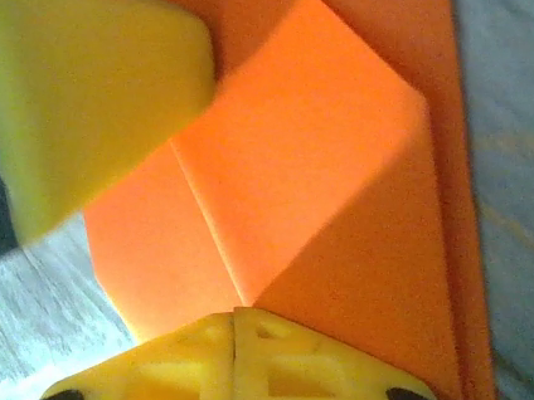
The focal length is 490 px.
the yellow foam block @ <90, 73> in-plane end effector correction = 0.02 metres to the left, then 0.05 metres up
distance camera to the yellow foam block @ <90, 73> = 0.06 metres
